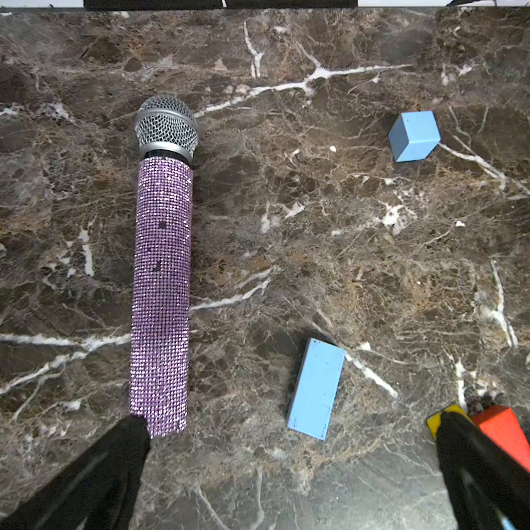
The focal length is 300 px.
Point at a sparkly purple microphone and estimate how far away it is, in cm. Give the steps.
Position in the image: (160, 294)
Edge pixels: (160, 437), (167, 95)
Span in pixels = sqrt((167 - 160)^2 + (437 - 95)^2) = 342 px
Actual span ≈ 22.8 cm
Depth = focal length * actual span / span in pixels = 300 * 22.8 / 342 = 20.0 cm
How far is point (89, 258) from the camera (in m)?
0.241
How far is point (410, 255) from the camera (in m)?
0.264
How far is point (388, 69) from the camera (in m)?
0.319
